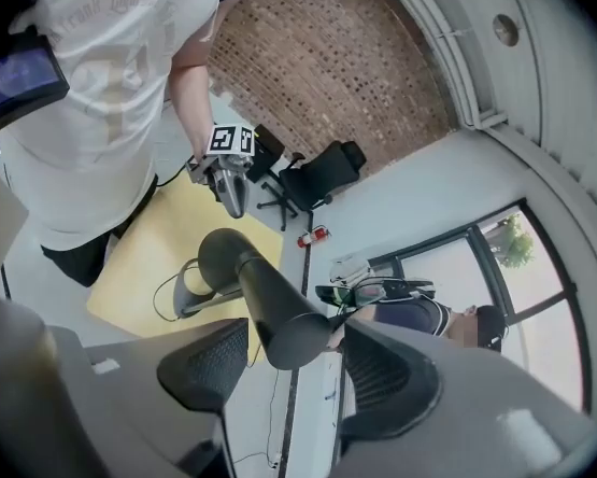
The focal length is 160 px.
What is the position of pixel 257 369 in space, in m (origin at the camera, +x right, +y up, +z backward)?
(-0.355, -1.142, -1.160)

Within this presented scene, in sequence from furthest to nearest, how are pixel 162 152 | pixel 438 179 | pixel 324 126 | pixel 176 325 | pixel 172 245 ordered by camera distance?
pixel 324 126 > pixel 438 179 > pixel 162 152 > pixel 172 245 > pixel 176 325

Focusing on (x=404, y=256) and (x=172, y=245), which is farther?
(x=404, y=256)

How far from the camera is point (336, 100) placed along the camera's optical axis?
56.47 inches

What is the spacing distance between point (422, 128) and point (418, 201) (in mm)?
994

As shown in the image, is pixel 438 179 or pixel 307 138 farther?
pixel 307 138

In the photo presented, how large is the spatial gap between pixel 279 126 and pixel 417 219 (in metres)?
1.841

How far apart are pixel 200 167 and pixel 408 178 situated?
2.044 metres

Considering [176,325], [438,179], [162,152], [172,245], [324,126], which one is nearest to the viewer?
[176,325]

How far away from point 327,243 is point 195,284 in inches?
66.89

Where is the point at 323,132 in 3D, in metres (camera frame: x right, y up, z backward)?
(0.300, 1.280, -1.747)

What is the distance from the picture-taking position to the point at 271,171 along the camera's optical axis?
2128 mm

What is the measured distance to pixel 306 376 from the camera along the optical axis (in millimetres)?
1240

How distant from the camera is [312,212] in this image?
262.9 cm

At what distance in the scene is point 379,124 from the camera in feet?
5.053

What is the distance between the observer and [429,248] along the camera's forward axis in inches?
52.11

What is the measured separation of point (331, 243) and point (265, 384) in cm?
164.8

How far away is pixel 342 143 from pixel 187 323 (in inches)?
77.93

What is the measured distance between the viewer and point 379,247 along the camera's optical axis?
5.061 feet

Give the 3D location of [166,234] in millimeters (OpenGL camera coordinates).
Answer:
(-438, 17, -448)

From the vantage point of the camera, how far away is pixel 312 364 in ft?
4.181

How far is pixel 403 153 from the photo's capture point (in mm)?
1734
